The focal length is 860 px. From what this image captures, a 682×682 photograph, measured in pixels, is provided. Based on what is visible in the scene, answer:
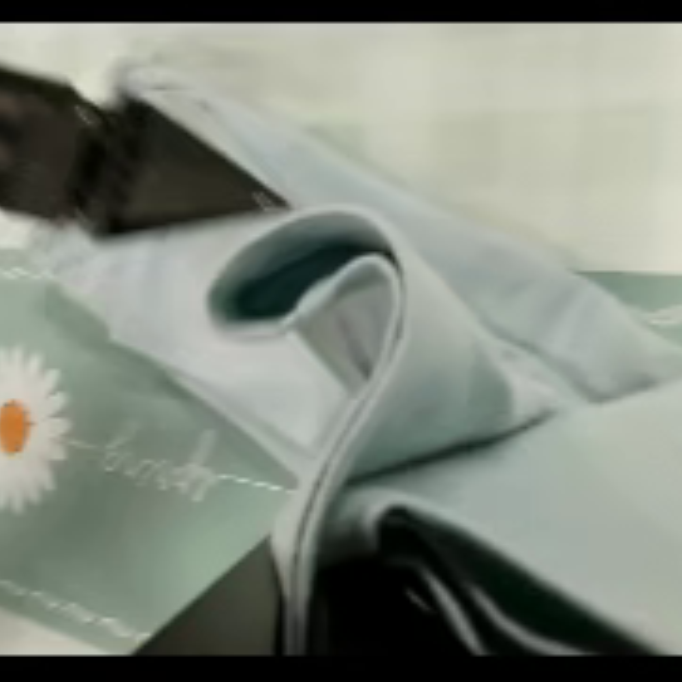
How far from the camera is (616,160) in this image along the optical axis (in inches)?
16.44

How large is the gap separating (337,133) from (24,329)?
0.916 ft

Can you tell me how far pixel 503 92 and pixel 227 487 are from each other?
267 mm

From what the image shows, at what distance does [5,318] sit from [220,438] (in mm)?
220

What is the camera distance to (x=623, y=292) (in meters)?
0.410

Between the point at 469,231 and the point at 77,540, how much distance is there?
33.3 centimetres

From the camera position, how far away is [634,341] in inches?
15.84

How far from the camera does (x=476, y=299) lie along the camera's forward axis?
0.434 meters

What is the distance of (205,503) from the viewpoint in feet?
1.696

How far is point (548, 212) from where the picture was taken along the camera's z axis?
431 mm

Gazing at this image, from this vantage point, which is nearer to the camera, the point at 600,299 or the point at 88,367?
the point at 600,299

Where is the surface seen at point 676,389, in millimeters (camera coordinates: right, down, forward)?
(148, 22, 392)

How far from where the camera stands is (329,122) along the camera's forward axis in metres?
0.495

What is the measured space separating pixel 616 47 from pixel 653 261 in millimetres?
104

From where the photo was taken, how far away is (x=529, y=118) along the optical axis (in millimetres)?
439

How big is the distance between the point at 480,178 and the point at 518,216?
2.9 centimetres

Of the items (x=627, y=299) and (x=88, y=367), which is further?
(x=88, y=367)

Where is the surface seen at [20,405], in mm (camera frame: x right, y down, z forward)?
(-231, 46, 610)

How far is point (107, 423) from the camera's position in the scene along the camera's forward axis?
0.565 m

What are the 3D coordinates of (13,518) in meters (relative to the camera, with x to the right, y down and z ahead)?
(-0.236, 0.128, 0.605)
